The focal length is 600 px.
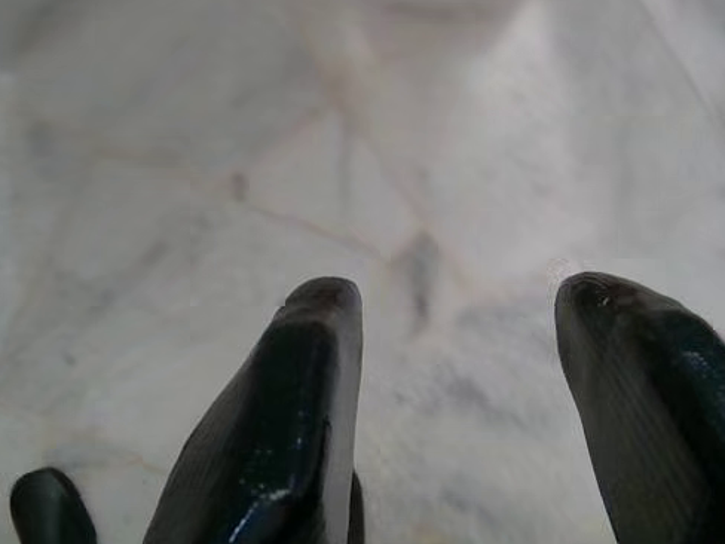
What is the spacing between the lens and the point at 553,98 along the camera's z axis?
2.526 feet

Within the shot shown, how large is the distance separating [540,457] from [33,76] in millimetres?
828

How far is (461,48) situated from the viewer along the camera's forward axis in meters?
0.811

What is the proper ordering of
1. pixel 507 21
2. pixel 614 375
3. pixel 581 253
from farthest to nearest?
pixel 507 21
pixel 581 253
pixel 614 375

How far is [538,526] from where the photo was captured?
2.081 feet

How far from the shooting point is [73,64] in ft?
2.795

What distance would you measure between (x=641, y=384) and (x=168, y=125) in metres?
0.829

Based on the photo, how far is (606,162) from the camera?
0.736 m

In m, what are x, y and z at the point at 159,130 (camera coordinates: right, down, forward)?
(-0.272, -0.190, 0.815)

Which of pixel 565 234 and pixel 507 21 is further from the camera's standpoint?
pixel 507 21

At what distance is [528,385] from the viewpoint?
2.185 ft

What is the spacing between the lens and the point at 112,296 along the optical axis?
0.725 m

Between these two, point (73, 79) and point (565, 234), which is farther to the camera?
point (73, 79)

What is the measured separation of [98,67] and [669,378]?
3.051 feet

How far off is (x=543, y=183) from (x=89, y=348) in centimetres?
57.3

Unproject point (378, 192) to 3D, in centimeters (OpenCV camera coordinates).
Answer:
(1.8, -9.6, 73.3)

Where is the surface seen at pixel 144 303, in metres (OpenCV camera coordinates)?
(-0.257, 0.038, 0.719)

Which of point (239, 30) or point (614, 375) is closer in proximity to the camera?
point (614, 375)

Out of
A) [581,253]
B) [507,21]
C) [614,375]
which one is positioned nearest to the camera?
[614,375]

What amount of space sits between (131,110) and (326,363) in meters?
0.854

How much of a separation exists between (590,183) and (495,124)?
139 mm

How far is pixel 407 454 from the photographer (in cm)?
65.5

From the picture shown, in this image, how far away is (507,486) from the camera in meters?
0.643
